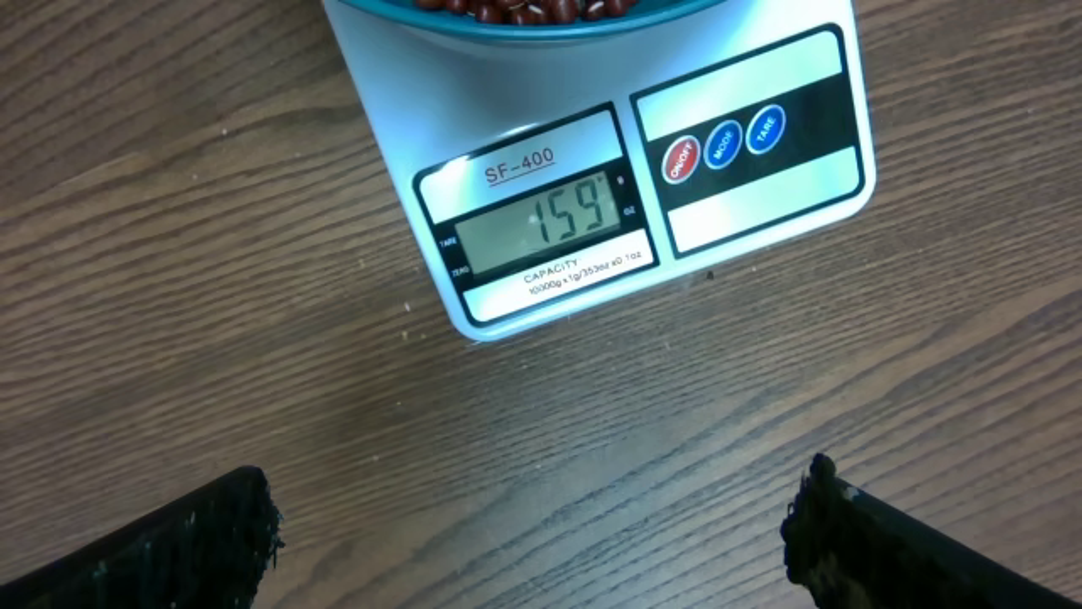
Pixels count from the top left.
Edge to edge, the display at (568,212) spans 1.8 cm.
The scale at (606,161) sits 17.7 cm from the camera.
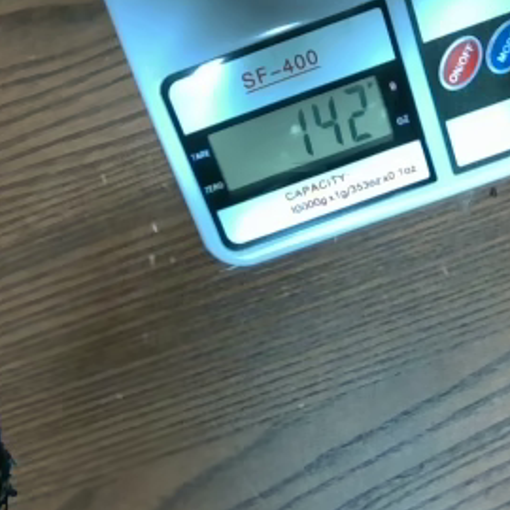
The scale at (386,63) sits 17.7 cm from the camera.
